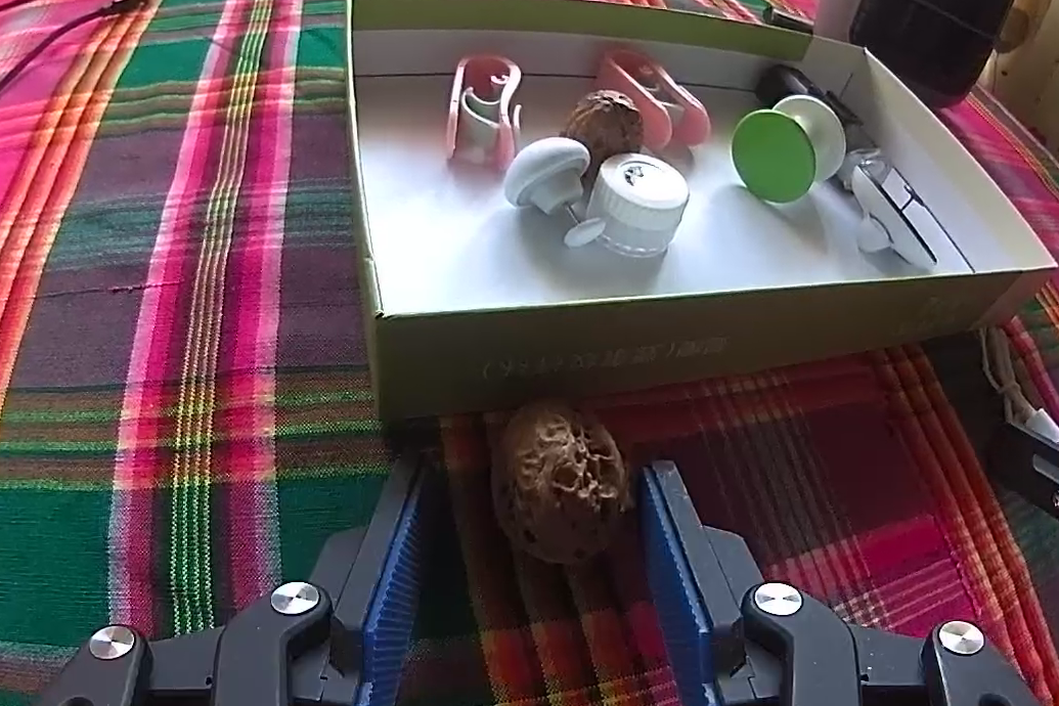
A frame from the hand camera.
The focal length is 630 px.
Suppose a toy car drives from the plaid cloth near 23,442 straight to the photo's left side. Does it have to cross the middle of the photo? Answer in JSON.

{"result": "no"}

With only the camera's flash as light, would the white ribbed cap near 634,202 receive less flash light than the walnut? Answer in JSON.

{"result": "yes"}

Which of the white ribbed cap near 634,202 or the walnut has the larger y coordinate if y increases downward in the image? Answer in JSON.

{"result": "the walnut"}

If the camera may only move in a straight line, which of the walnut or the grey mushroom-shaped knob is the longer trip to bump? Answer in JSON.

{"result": "the grey mushroom-shaped knob"}

